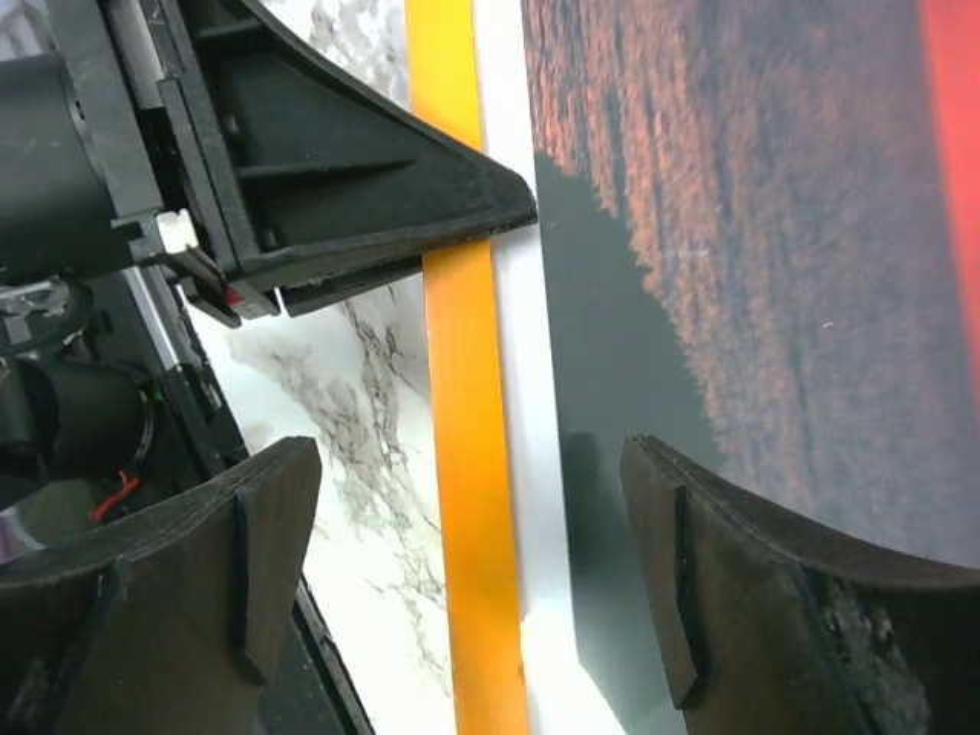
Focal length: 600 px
- Give the along-axis distance from the fingertip plane to the orange frame bar at (461,297). Answer in inches. Round it.
- Roughly 2 inches ahead of the tips.
